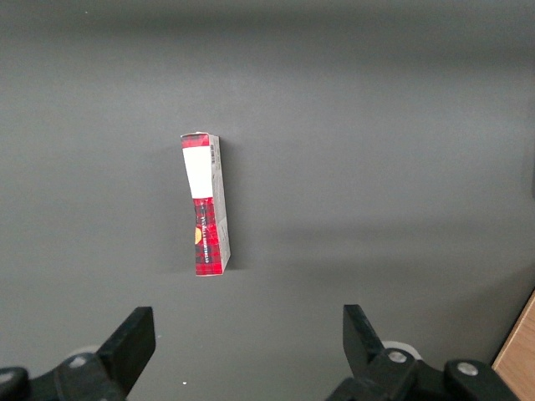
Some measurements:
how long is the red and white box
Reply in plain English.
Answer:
It comes to about 209 mm.
